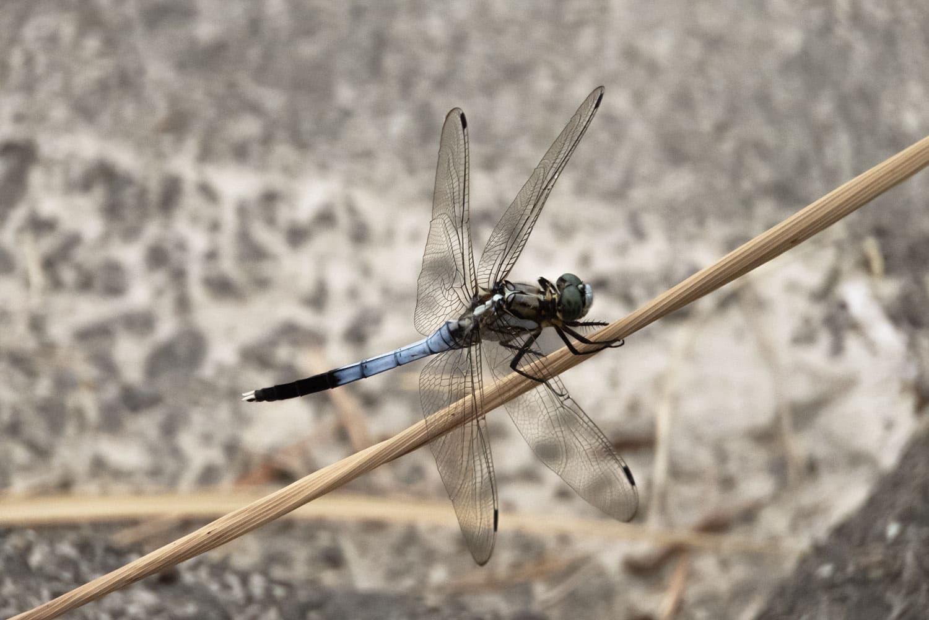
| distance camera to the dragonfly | 185 millimeters |
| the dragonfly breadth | 68 millimeters |
